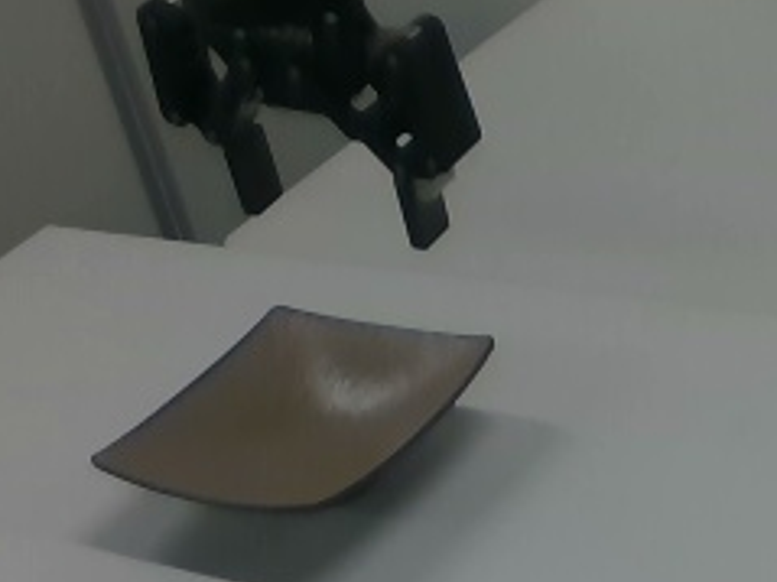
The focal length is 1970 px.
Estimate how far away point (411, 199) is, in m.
0.832
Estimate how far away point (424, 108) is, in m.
0.791
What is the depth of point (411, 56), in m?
0.779
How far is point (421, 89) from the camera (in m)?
0.787
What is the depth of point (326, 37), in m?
0.793
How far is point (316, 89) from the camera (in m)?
0.804
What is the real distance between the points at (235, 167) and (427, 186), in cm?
10.1
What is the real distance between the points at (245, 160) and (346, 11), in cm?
11.6
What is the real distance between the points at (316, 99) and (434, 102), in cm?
5.2
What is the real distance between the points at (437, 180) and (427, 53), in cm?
6.6
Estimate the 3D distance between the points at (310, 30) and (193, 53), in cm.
8.5
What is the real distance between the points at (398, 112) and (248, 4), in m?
0.083
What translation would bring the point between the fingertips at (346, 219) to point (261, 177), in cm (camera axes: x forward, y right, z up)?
0.9, -4.0, 2.0
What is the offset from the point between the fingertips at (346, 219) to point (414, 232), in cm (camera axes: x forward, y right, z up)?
-3.3, 3.5, -0.9
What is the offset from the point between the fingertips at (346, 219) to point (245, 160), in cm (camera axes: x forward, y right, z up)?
-0.2, -4.4, 2.6
